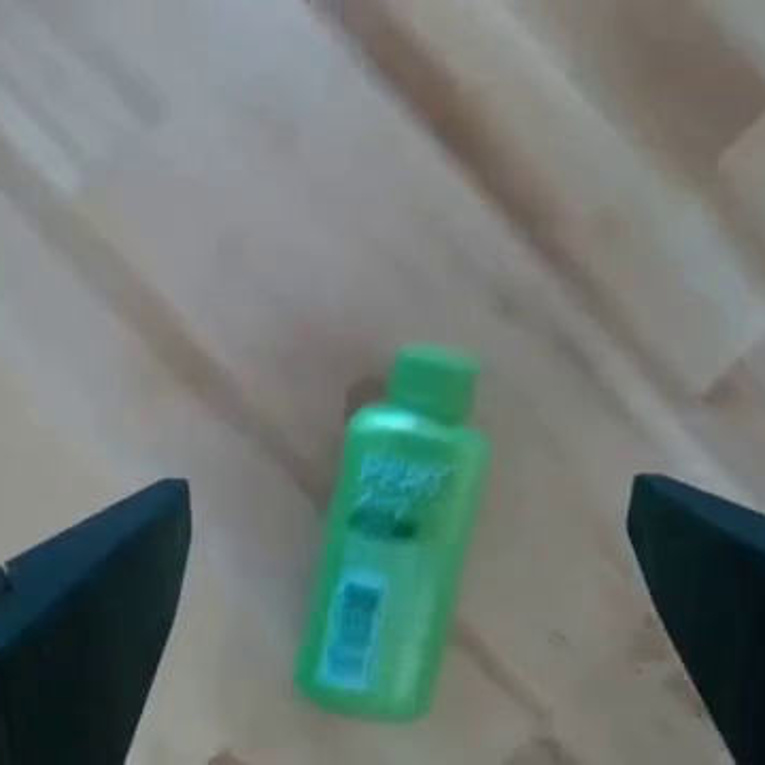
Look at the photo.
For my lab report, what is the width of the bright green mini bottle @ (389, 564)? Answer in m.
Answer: About 0.038 metres across.
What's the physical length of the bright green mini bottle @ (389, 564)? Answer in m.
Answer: About 0.096 metres, I think.
